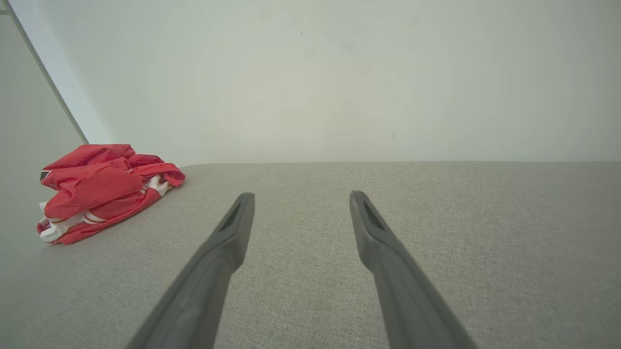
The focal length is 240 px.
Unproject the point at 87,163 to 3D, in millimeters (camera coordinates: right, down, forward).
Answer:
(-419, -56, 427)

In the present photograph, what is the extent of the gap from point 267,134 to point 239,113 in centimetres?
10.0

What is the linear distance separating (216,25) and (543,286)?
75.9cm

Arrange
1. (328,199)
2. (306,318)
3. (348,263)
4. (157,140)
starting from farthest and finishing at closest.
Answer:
(157,140) > (328,199) > (348,263) > (306,318)

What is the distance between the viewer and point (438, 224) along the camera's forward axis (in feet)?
0.82

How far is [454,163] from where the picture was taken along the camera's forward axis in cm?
37.2

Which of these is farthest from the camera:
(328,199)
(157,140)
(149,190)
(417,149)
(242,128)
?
(157,140)

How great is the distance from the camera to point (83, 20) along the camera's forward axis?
2.388ft

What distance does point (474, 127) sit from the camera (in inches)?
18.77

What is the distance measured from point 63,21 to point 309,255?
1.21m

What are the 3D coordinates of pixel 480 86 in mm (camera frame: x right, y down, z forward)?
(322, -204, 442)

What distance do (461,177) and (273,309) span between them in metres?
0.29

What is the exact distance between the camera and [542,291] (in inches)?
6.72

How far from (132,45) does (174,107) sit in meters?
0.21

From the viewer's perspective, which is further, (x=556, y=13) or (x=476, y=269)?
(x=556, y=13)

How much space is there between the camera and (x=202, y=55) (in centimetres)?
63.2

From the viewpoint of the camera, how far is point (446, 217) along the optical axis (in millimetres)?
256

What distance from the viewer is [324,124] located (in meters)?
0.60

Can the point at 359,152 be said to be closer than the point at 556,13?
No

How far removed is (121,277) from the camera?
28.3cm

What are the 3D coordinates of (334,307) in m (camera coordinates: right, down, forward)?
(0.019, 0.095, 0.196)

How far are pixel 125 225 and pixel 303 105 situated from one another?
1.478ft
